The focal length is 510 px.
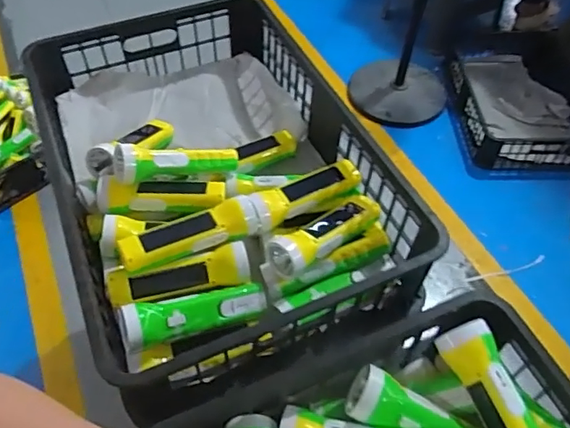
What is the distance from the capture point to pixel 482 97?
2.123 meters

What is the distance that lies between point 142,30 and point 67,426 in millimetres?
746

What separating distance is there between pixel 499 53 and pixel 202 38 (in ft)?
5.675

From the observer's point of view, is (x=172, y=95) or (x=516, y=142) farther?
(x=516, y=142)

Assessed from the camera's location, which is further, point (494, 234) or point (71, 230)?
point (494, 234)

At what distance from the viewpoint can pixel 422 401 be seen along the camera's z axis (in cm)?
52.0

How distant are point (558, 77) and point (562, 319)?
1.115 meters

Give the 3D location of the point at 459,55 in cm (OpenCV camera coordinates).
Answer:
(75.6, -68.6, 221.6)

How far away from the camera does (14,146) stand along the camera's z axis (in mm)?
1621

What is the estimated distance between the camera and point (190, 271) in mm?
640

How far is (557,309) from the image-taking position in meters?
1.641

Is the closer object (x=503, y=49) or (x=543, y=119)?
(x=543, y=119)

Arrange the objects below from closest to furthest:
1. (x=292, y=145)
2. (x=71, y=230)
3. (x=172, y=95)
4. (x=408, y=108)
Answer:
(x=71, y=230) → (x=292, y=145) → (x=172, y=95) → (x=408, y=108)

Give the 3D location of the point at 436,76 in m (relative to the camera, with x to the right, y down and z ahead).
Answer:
(0.630, -0.572, 2.129)

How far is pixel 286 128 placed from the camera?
89.2cm

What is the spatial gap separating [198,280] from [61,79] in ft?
1.557

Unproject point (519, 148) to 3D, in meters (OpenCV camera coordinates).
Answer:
(0.821, -0.229, 1.812)

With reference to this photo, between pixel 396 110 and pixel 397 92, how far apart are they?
84 mm

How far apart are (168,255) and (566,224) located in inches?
61.13

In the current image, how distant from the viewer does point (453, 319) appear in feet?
1.800

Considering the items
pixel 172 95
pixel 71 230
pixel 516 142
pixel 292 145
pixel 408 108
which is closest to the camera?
pixel 71 230

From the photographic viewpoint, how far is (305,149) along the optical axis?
0.878 m

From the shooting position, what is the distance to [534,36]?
2.163m
